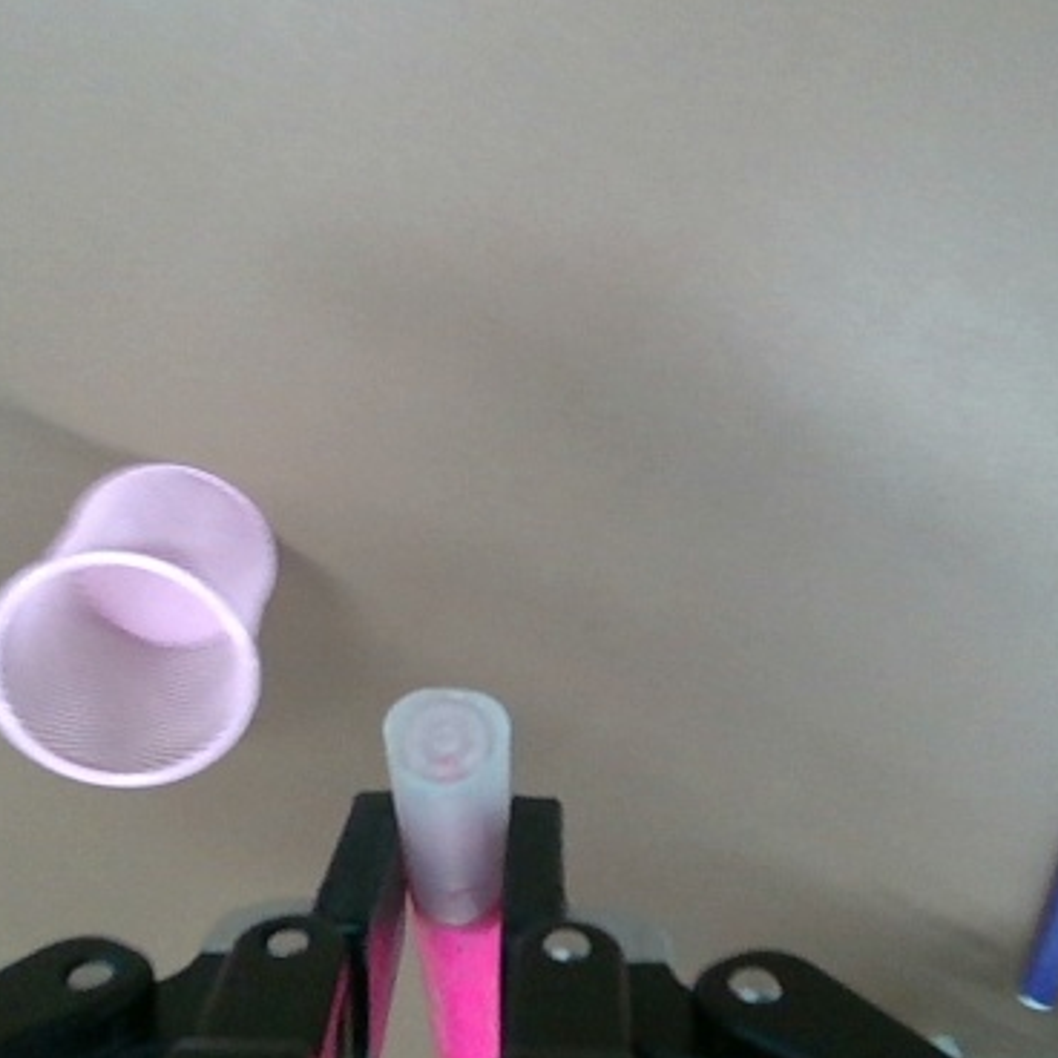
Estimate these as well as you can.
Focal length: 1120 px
**Is the width of the pink cup above 7 centimetres? (Y/N)**
Y

**How long does the pink cup measure from end to end? Give it in centimeters. Just the number.**
12.5

**Measure how far the pink cup at (116, 659) and the pink marker at (447, 734) are from each other. Give it in centimeters. Just the number.**
34.6

**Depth to the pink marker, please. Give it in centimeters. Just the number.**
13.5

